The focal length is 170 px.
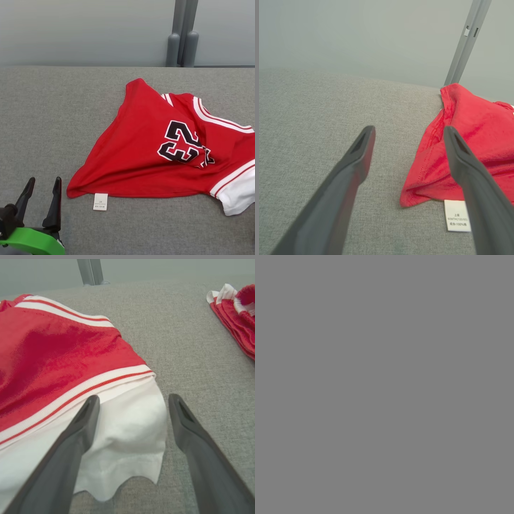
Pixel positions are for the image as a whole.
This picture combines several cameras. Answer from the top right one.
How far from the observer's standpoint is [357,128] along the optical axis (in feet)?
0.872

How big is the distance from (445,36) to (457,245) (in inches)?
26.75

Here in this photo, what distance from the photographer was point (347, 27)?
606 millimetres

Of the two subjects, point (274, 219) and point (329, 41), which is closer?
point (274, 219)

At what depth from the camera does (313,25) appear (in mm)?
594

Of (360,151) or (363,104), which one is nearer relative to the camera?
(360,151)

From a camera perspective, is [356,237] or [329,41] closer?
[356,237]

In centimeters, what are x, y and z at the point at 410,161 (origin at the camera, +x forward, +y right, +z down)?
(23.0, 3.2, 4.6)

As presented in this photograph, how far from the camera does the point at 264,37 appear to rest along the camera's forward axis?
61.0cm

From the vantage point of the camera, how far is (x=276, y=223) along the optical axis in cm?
16.5

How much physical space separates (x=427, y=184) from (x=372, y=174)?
6.6 centimetres

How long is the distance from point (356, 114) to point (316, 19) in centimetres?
48.1

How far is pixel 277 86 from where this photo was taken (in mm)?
338

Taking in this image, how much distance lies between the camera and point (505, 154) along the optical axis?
0.690 feet

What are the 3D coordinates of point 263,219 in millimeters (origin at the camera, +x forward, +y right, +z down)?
(166, -111, 83)

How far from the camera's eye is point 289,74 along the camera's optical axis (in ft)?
1.243

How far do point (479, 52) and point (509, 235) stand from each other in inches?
30.83
